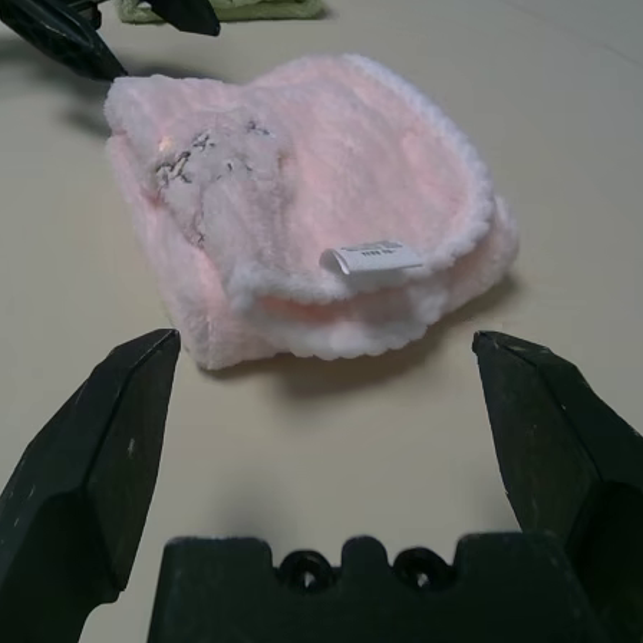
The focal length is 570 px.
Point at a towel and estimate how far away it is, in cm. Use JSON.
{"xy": [280, 182], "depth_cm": 20.8}
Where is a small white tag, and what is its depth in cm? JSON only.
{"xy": [379, 256], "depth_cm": 18.1}
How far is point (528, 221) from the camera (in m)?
0.273
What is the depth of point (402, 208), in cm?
21.6
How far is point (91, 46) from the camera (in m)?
0.281
